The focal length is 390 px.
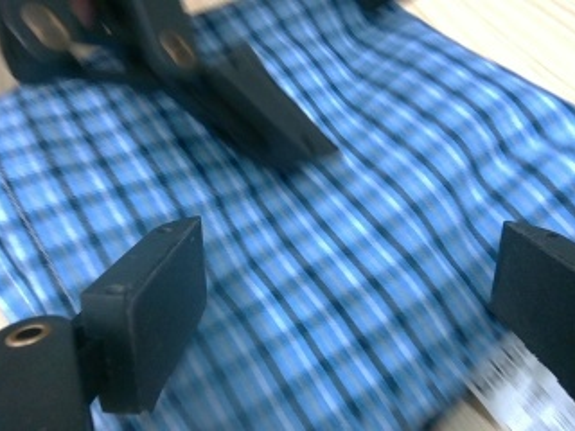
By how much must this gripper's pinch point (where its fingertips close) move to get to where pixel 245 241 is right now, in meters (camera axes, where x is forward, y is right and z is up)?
(-0.001, -0.028, 0.001)

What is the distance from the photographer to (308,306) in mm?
99

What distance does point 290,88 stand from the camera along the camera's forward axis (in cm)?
12.8

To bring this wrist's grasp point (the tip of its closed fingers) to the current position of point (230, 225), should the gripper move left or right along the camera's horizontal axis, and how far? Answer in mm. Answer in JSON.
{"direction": "left", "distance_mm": 32}

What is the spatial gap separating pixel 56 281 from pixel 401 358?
86 millimetres

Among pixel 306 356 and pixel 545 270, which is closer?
pixel 545 270

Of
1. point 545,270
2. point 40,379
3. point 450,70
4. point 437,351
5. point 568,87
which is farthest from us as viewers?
point 568,87

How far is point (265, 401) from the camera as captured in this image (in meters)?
0.091

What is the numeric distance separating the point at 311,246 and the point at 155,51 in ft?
0.195

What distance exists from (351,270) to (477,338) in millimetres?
36

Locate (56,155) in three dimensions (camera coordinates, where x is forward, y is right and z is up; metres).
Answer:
(0.117, -0.067, 0.017)

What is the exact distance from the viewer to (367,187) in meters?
0.109

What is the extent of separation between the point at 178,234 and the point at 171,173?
45 mm

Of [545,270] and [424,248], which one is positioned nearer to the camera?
[545,270]

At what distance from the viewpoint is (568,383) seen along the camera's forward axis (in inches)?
2.58

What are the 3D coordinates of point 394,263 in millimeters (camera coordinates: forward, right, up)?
(99, 28, -12)

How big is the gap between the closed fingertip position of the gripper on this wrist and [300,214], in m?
0.015

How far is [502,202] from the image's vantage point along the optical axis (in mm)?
101

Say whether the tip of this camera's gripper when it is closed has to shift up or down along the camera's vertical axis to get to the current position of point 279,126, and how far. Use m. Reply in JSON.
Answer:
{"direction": "up", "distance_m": 0.030}

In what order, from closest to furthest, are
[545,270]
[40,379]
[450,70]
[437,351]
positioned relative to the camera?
1. [40,379]
2. [545,270]
3. [437,351]
4. [450,70]

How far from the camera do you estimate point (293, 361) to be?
9.3 centimetres

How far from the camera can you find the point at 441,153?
105 millimetres

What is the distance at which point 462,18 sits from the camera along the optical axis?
17.7cm

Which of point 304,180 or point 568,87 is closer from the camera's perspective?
point 304,180

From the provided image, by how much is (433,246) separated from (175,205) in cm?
7.2

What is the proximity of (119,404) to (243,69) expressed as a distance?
0.071 meters

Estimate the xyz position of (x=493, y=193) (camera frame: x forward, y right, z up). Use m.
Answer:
(0.102, 0.056, 0.006)
